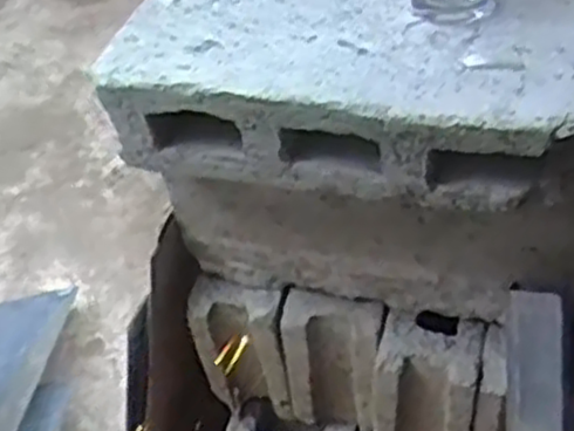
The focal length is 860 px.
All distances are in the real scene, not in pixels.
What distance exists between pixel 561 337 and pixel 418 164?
0.238 m

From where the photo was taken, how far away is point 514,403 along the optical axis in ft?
2.581

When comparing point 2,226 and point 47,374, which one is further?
point 2,226

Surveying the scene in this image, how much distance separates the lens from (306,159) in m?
0.656

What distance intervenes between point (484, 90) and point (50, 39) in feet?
5.474

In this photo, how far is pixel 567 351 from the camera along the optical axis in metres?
0.754

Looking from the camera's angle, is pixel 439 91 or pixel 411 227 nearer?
pixel 439 91

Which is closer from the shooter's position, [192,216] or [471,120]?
[471,120]

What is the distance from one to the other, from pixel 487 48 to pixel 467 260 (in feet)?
0.742

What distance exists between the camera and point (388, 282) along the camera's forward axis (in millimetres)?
832

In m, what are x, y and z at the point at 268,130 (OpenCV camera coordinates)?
(-0.014, -0.064, 0.645)

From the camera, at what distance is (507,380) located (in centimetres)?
77.6

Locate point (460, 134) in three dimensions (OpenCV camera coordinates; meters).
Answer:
(0.118, -0.055, 0.579)

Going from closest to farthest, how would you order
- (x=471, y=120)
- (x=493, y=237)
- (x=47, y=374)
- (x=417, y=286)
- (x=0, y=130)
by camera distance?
1. (x=471, y=120)
2. (x=493, y=237)
3. (x=417, y=286)
4. (x=47, y=374)
5. (x=0, y=130)

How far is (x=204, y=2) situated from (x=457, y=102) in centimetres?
24.7

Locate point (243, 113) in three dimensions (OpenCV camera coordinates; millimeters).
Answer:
(-32, -76, 636)

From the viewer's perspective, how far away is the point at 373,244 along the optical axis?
2.636 feet

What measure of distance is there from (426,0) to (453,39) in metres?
0.047

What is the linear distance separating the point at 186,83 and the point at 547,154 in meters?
0.266

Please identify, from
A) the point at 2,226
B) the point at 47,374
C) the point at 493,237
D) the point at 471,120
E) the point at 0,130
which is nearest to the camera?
the point at 471,120

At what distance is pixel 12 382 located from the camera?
3.863ft

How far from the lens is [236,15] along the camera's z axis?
689mm

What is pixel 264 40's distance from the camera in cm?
65.3
